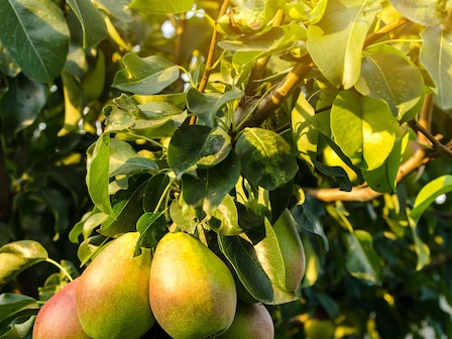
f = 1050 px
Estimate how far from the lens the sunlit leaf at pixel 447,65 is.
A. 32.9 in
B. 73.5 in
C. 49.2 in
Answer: A. 32.9 in
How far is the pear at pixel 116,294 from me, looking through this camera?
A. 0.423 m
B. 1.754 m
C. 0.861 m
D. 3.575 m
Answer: C. 0.861 m
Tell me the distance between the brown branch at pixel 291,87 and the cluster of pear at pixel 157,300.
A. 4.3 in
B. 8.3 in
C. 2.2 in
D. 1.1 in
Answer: B. 8.3 in
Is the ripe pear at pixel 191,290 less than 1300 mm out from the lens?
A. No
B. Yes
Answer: B. Yes
